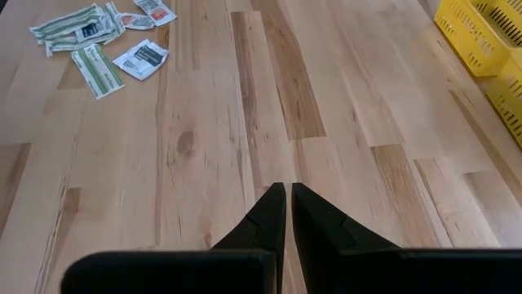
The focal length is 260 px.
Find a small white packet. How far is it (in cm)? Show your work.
Location: (140, 61)
Endpoints: (126, 72), (158, 45)
Size in pixels = √((158 - 126)² + (72 - 45)²) = 42 px
Actual size ≈ 5.4 cm
Depth = focal length · actual size / size in pixels = 260 · 5.4 / 42 = 33.4 cm
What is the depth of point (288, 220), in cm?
24.3
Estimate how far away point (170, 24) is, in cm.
36.9
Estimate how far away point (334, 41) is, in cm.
37.3
